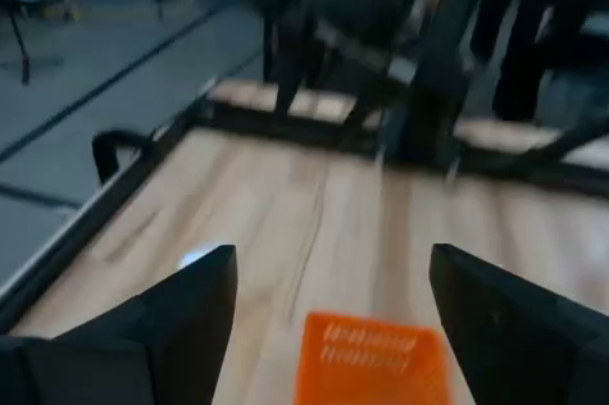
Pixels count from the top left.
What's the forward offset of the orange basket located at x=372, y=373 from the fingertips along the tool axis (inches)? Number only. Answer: 7.6
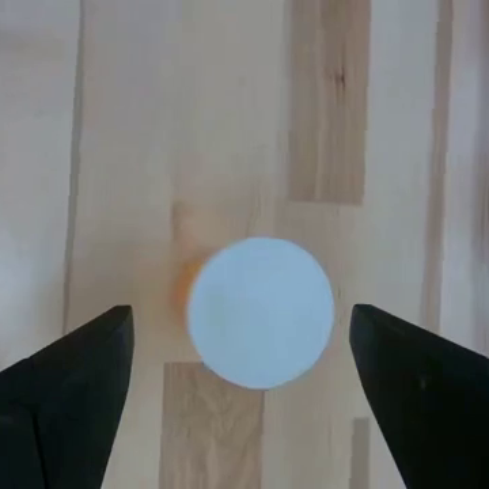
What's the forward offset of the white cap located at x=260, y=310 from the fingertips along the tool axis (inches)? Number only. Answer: 0.8
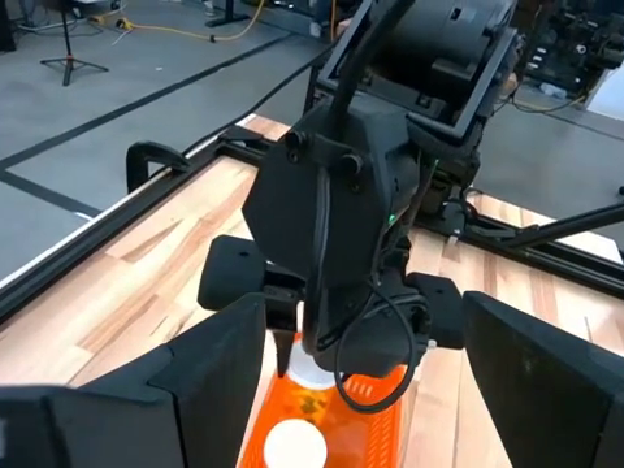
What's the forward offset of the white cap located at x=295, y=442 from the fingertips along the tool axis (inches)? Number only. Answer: 5.4
